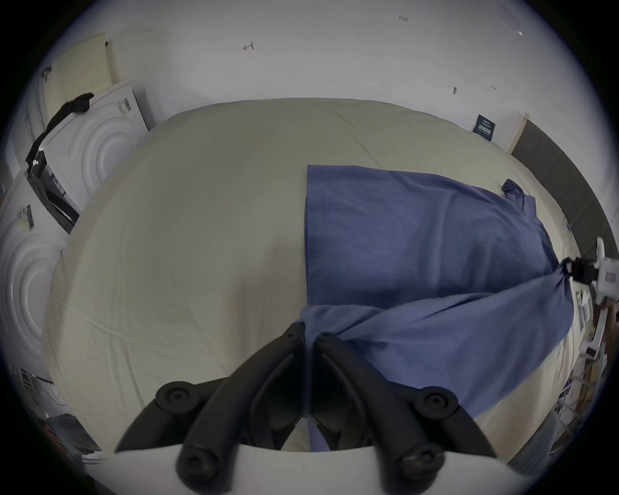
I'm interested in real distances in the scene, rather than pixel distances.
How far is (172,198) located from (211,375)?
0.840 feet

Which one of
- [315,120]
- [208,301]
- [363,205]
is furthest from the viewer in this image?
[315,120]

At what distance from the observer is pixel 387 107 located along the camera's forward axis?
52.9cm

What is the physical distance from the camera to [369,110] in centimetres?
46.8

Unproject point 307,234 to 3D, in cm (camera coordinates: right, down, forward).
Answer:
(-0.3, -1.4, 18.9)

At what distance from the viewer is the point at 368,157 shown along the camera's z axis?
0.906 feet

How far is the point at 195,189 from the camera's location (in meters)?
0.236

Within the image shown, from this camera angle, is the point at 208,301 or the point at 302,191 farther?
the point at 302,191

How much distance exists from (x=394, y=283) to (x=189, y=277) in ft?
0.679

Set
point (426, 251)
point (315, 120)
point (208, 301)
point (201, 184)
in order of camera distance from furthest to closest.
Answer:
point (315, 120), point (201, 184), point (426, 251), point (208, 301)

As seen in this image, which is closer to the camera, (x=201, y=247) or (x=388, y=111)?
(x=201, y=247)

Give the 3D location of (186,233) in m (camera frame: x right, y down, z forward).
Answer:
(-0.151, -0.019, 0.193)

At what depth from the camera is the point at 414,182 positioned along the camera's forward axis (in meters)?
0.237

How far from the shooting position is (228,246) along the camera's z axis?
0.182m

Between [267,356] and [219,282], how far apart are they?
0.370 ft

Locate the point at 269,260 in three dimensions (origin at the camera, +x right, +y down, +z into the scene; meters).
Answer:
(-0.039, 0.012, 0.173)

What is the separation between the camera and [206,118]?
459 millimetres

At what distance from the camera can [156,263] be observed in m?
0.171

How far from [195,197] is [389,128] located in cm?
46.1

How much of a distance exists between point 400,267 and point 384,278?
0.075 feet

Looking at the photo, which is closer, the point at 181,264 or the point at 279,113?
the point at 181,264

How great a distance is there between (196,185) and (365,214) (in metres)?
0.251

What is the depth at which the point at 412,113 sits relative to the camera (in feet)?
1.748
